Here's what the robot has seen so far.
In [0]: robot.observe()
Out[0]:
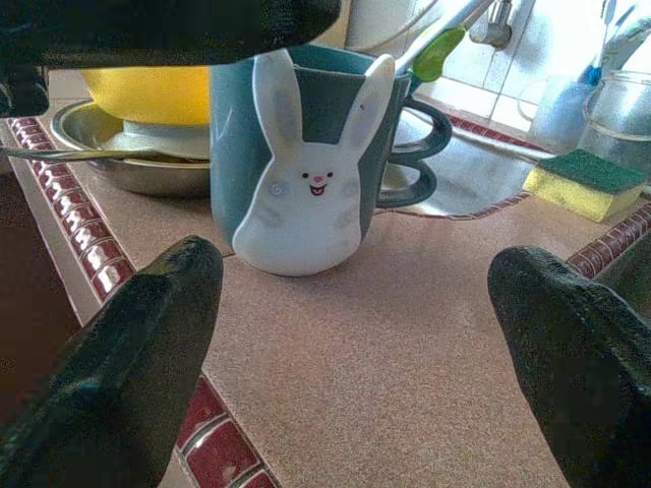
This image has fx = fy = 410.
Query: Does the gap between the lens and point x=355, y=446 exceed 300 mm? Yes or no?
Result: No.
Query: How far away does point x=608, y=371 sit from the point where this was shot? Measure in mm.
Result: From where the picture was taken, point x=608, y=371 is about 60 mm away.
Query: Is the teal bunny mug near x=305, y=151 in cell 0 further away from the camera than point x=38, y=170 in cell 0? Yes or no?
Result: No.
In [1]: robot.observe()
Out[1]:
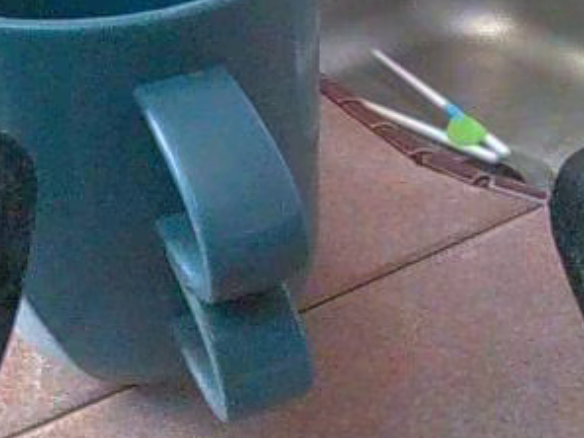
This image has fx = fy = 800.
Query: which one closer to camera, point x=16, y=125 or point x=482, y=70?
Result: Checking point x=16, y=125 against point x=482, y=70, the one with less depth is point x=16, y=125.
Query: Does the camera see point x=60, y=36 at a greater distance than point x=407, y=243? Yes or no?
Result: No.
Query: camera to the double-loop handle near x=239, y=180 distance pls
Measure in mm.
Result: Along the camera's viewing axis, the double-loop handle near x=239, y=180 is 112 mm out.
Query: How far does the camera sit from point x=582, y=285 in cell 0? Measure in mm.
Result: Looking through the camera, point x=582, y=285 in cell 0 is about 74 mm away.
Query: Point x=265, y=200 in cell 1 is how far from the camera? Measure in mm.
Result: The range from the camera to point x=265, y=200 in cell 1 is 113 mm.
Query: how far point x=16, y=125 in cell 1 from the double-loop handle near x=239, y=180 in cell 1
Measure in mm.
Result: The real-world distance between point x=16, y=125 in cell 1 and the double-loop handle near x=239, y=180 in cell 1 is approximately 39 mm.
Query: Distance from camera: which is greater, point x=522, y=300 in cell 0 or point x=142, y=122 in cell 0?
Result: Between point x=142, y=122 in cell 0 and point x=522, y=300 in cell 0, the one that lies farther from the camera is point x=142, y=122 in cell 0.
